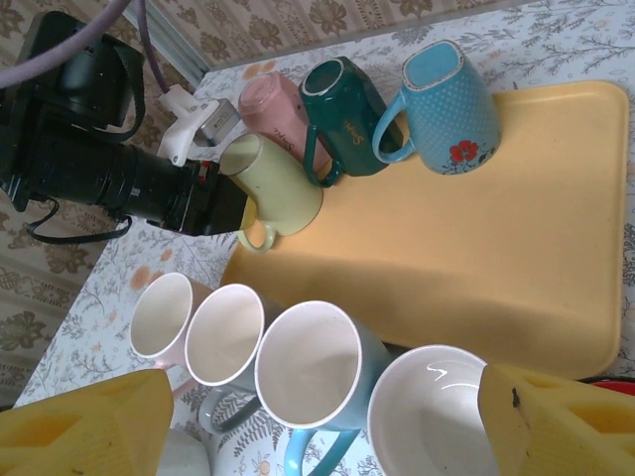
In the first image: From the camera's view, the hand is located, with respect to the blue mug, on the left.
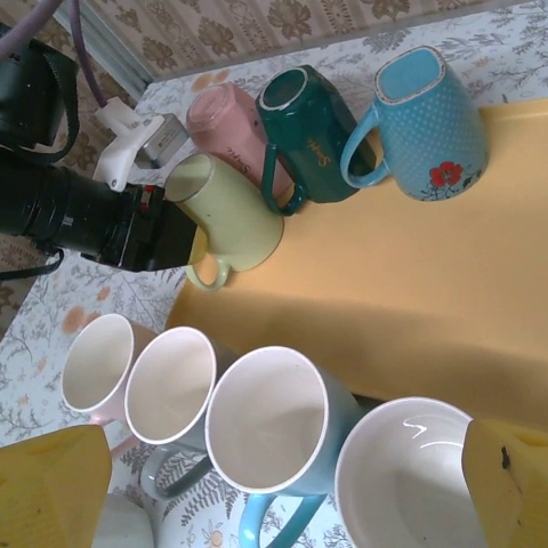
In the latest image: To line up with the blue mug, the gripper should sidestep right.
